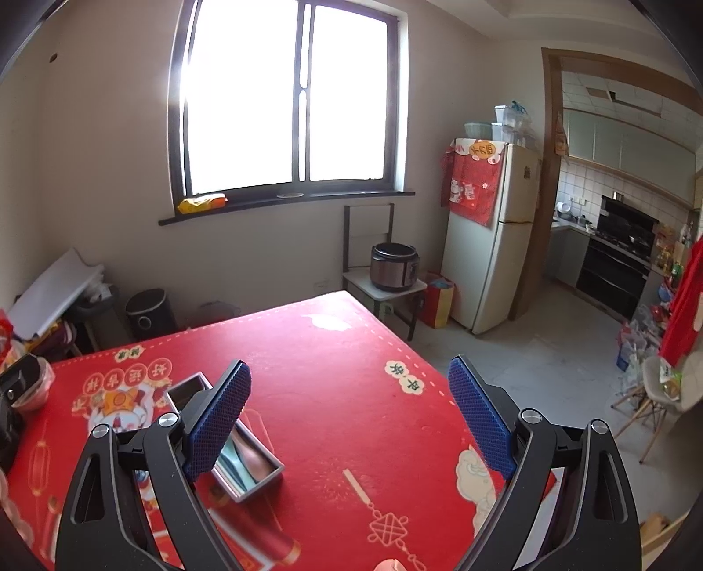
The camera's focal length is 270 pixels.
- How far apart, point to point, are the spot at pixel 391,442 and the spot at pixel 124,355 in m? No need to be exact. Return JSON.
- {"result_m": 0.7}
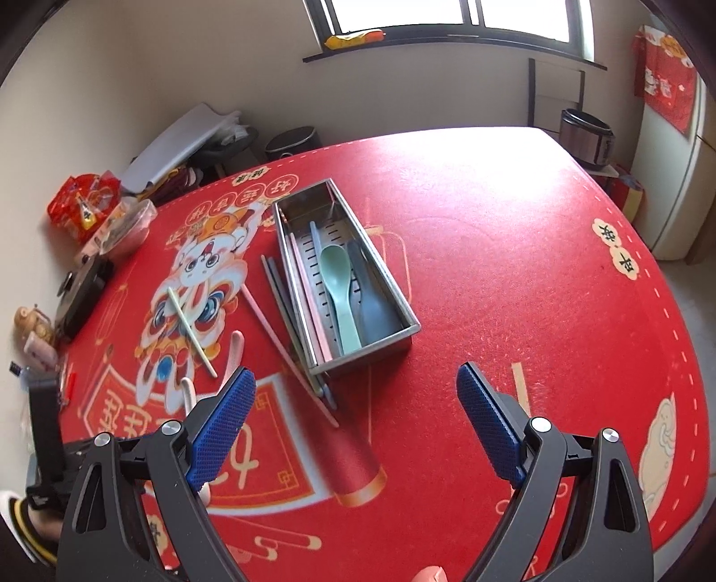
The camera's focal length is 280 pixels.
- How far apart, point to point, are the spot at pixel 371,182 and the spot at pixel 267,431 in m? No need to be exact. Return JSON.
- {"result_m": 0.4}
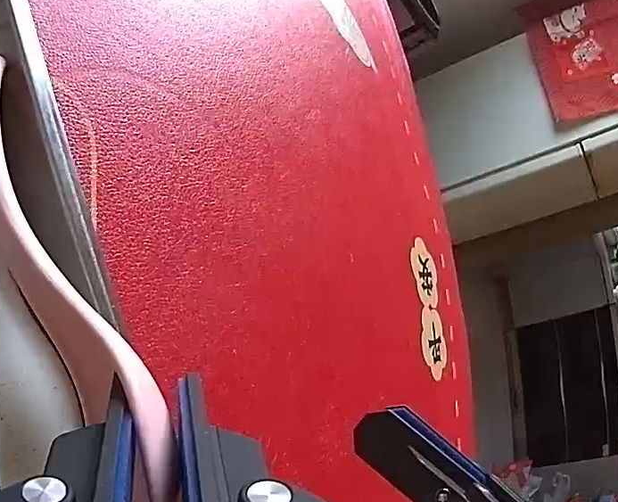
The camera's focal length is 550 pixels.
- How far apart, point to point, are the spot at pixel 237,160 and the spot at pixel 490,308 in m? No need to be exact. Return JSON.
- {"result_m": 3.3}
